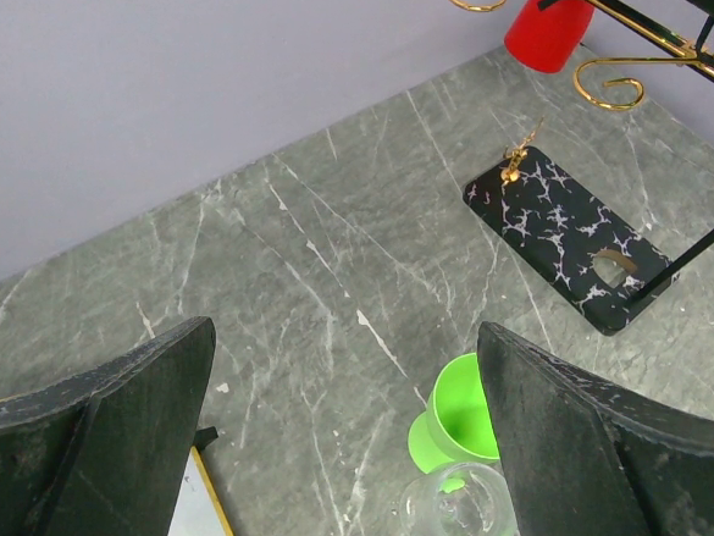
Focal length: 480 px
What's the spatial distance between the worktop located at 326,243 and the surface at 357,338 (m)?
0.136

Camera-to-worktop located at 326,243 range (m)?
0.624

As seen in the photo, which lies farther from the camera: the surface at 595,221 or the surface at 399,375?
surface at 595,221

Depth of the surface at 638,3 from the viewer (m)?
0.758

